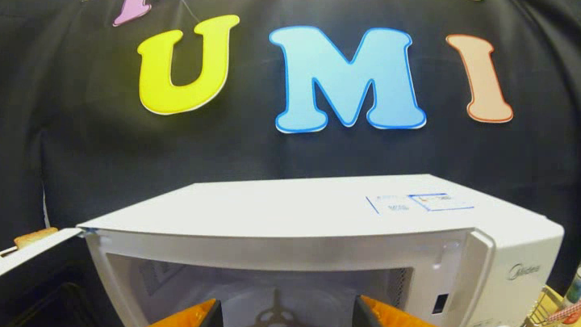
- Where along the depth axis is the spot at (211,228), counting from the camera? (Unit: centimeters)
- About 15.7 centimeters
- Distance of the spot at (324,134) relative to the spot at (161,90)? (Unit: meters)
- About 0.449 meters
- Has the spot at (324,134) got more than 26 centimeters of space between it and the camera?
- Yes
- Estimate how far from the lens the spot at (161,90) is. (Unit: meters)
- About 0.630 meters
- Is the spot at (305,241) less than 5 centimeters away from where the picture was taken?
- No
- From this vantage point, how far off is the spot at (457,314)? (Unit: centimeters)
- About 11.8 centimeters
